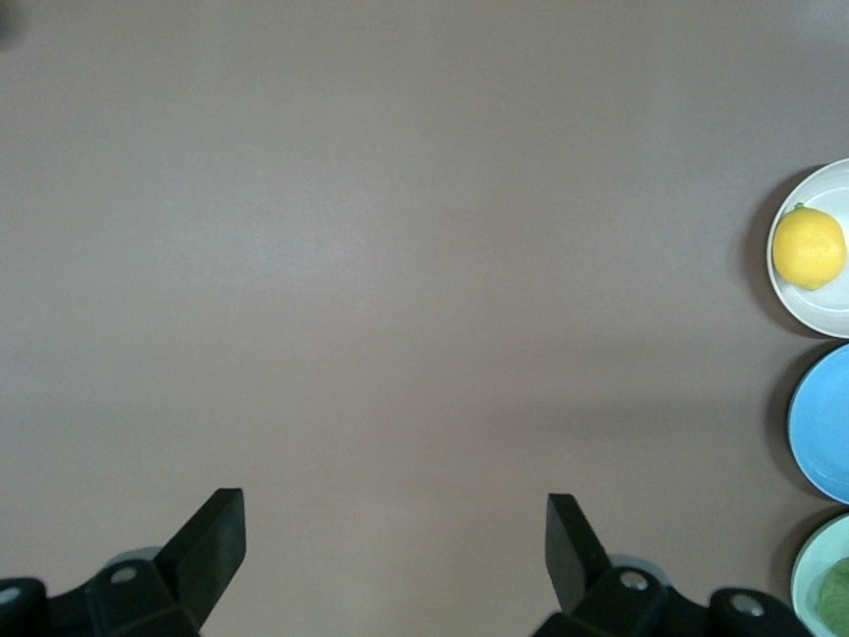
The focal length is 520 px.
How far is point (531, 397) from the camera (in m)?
0.604
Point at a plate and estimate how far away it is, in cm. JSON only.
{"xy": [820, 308], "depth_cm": 56.5}
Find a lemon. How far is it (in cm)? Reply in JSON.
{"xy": [809, 244], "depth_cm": 52.6}
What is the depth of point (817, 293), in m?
0.564
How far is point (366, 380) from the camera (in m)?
0.611
